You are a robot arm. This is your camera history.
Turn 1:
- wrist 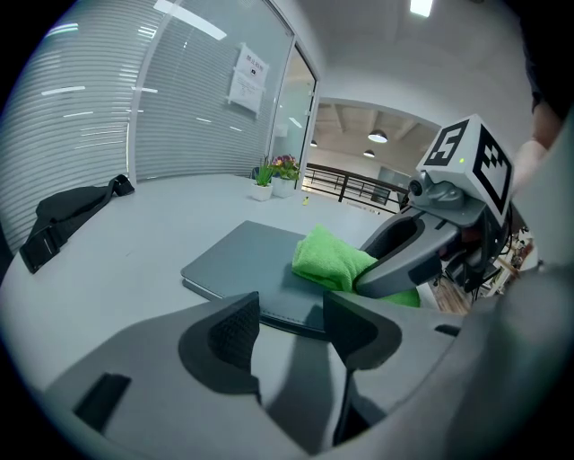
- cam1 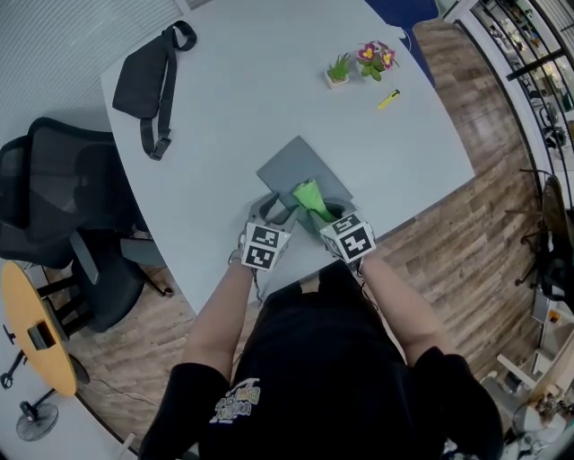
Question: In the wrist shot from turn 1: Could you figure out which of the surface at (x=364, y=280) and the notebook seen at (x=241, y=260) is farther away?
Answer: The notebook seen at (x=241, y=260).

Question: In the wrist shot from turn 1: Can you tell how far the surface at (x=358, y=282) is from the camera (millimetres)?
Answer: Roughly 110mm.

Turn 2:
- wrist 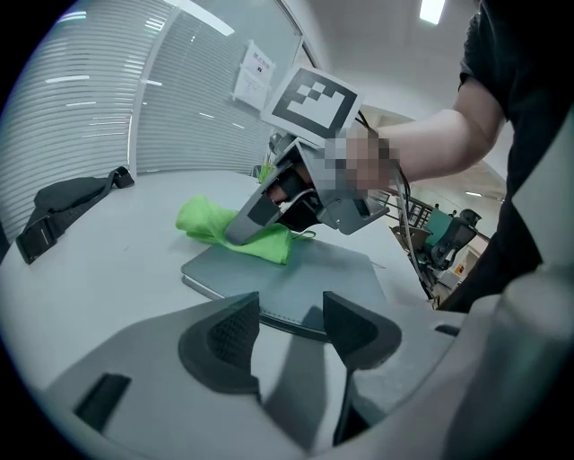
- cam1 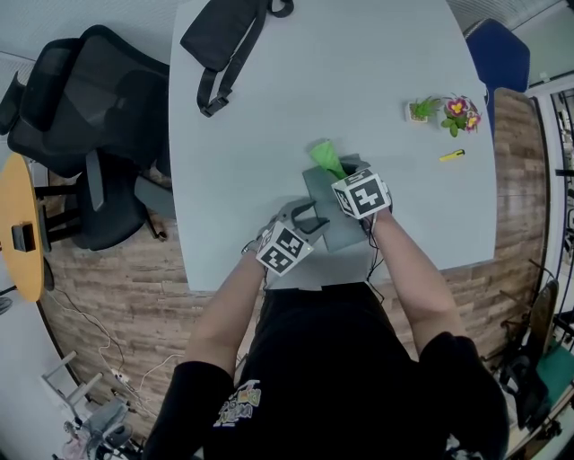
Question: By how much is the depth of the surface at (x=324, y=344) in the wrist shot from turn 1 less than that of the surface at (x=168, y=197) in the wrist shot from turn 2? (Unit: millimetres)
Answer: 188mm.

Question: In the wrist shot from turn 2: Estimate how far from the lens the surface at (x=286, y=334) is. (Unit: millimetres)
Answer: Roughly 92mm.

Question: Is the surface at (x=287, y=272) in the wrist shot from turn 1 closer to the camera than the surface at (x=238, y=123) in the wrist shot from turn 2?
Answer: Yes.

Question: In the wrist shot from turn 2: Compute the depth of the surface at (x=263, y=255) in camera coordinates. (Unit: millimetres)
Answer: Roughly 152mm.

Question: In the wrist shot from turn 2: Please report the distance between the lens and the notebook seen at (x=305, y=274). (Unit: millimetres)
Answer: Roughly 143mm.

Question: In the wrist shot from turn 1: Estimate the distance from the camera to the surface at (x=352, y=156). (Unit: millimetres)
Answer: Roughly 3182mm.

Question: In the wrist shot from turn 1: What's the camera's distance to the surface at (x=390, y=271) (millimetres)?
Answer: Roughly 90mm.

